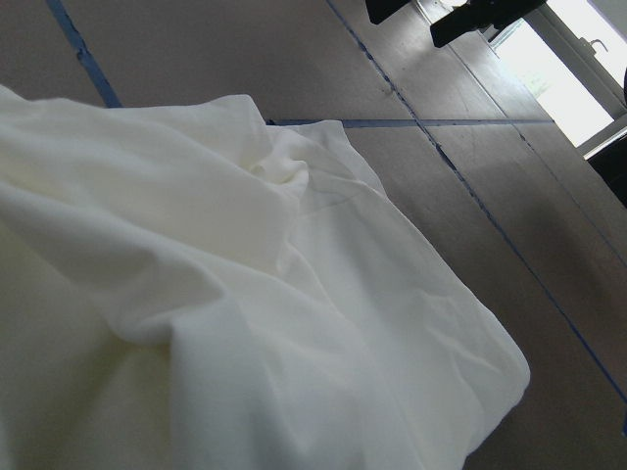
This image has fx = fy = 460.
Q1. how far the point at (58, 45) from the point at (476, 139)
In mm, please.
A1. 567 mm

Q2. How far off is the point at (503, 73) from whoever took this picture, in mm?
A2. 1118 mm

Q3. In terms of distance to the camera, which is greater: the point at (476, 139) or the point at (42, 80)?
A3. The point at (476, 139)

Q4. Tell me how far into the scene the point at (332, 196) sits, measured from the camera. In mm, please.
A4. 346 mm

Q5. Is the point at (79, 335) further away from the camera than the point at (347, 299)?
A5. No

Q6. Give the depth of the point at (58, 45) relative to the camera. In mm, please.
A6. 267 mm

